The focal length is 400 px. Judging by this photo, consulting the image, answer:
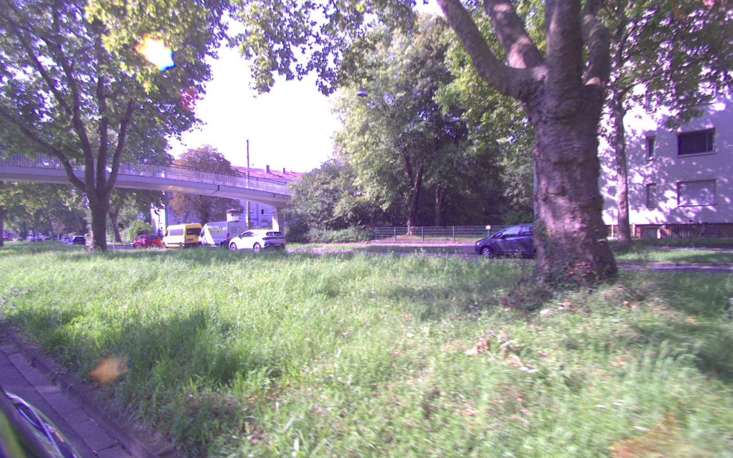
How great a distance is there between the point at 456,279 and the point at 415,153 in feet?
69.5

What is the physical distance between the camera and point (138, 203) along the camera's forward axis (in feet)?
193

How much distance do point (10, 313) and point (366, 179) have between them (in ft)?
81.8

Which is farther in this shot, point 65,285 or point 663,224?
point 663,224

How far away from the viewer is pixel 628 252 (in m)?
16.7

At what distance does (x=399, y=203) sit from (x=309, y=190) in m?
10.8

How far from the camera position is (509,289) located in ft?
17.3

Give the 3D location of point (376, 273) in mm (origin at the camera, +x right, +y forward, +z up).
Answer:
(209, 8226, -891)

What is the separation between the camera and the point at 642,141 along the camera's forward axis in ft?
80.3

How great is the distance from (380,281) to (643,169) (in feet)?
79.5

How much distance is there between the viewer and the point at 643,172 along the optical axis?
24397 mm

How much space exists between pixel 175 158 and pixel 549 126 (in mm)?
55947

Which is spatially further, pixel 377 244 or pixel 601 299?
pixel 377 244

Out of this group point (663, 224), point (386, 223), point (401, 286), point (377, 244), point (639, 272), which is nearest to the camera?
point (639, 272)

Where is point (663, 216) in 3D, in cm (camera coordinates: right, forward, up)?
(1754, 2384, 73)

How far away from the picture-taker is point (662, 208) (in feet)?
78.2

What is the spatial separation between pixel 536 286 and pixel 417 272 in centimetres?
311

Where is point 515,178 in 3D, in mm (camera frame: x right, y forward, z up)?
(18244, 49076, 6030)

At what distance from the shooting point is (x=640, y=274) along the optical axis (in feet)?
15.2

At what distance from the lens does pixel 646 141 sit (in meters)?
24.5

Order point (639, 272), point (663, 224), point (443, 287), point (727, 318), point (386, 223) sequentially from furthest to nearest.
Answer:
1. point (386, 223)
2. point (663, 224)
3. point (443, 287)
4. point (639, 272)
5. point (727, 318)

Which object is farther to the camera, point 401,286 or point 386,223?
point 386,223

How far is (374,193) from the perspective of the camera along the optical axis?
111 ft
